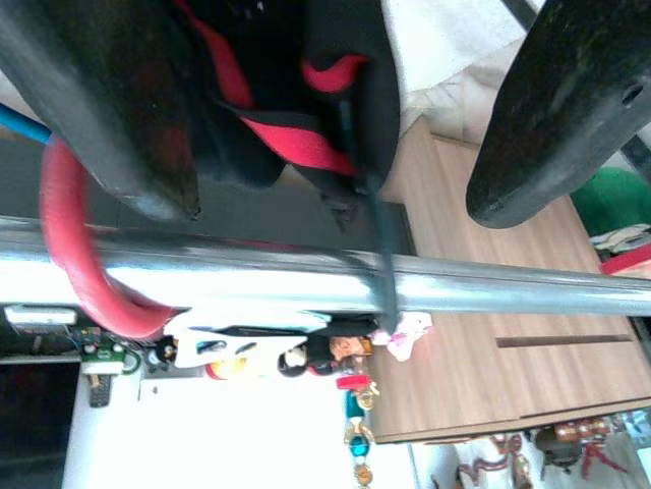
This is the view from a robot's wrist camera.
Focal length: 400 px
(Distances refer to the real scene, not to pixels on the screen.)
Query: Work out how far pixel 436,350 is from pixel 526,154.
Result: 42.5 inches
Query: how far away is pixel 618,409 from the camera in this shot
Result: 35.9 inches
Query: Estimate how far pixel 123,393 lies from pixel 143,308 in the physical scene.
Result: 42.4 inches
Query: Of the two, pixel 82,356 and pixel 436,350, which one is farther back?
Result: Pixel 436,350
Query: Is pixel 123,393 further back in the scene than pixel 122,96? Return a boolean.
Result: True
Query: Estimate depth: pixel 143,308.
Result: 4.2 inches
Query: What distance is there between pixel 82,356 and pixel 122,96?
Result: 40.3 inches
